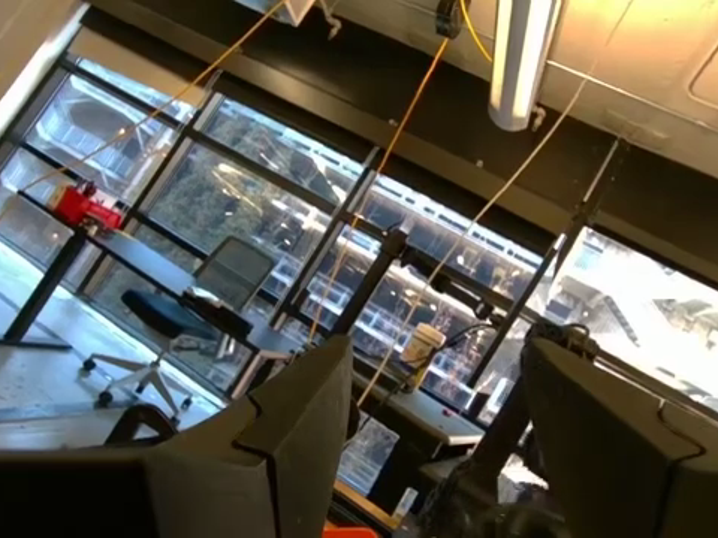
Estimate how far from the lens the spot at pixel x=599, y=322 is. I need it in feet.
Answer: In camera coordinates, the spot at pixel x=599, y=322 has a depth of 10.6 ft.
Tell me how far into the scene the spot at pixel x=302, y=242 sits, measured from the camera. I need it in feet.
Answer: The z-distance from the camera to the spot at pixel x=302, y=242 is 12.2 ft.
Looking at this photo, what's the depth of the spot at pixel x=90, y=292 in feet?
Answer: From where the picture was taken, the spot at pixel x=90, y=292 is about 12.6 ft away.
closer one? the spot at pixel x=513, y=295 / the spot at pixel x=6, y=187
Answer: Of the spot at pixel x=513, y=295 and the spot at pixel x=6, y=187, the one in front from the camera's view is the spot at pixel x=513, y=295.
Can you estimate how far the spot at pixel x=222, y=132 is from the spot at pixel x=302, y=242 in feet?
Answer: From the spot at pixel x=302, y=242 to the spot at pixel x=222, y=132 it is 3.8 ft.
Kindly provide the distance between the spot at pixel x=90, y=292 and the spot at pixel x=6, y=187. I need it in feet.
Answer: The straight-line distance between the spot at pixel x=90, y=292 and the spot at pixel x=6, y=187 is 4.3 ft.
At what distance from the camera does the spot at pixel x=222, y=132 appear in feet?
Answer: The estimated depth of the spot at pixel x=222, y=132 from the camera is 13.1 ft.
